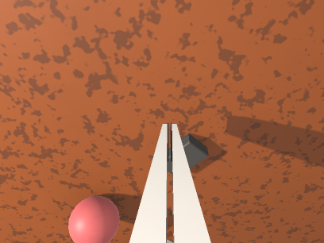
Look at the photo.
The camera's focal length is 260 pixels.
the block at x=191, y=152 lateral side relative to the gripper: right
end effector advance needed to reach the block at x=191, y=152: 1.7 cm
